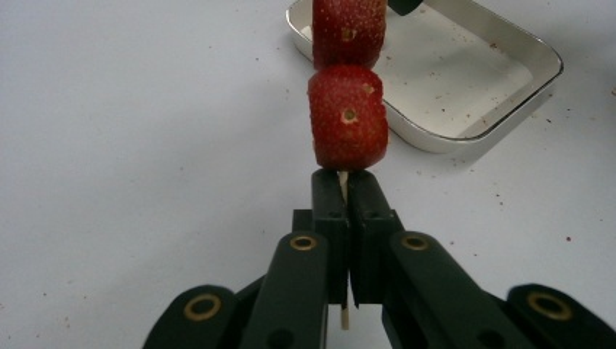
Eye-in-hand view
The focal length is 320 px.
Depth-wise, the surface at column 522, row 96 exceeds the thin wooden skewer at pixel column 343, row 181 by 11.6cm.
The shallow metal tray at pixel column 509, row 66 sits 22.9cm from the camera.
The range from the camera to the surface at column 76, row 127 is 15.7cm.
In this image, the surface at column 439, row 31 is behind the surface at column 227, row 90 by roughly 6.1cm.
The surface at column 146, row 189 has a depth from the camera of 14.2cm.
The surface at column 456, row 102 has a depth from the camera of 19.7cm.
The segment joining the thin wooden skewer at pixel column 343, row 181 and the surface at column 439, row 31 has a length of 21.0cm.
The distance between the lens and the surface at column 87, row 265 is 12.1cm.
